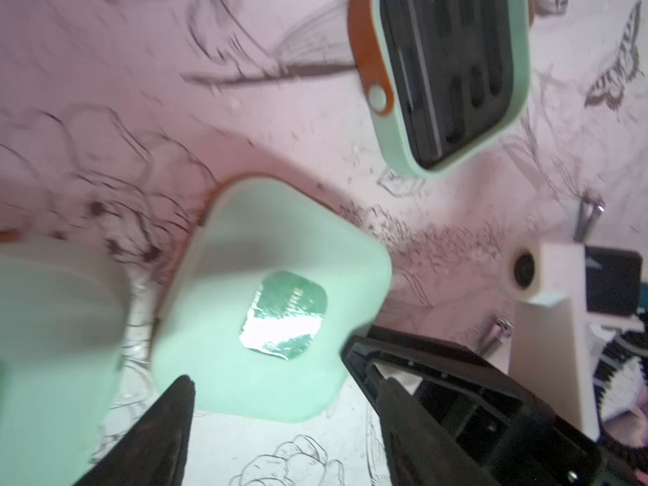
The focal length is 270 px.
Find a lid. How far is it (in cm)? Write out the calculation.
Location: (282, 280)
Endpoints: (218, 411), (319, 204)
Span in pixels = sqrt((319 - 218)^2 + (411 - 204)^2) = 230 px
Real span ≈ 10.6 cm
Depth = focal length * real span / span in pixels = 270 * 10.6 / 230 = 12.4 cm
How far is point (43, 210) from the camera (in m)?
0.110
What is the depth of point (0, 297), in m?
0.088
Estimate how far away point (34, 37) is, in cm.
9.8
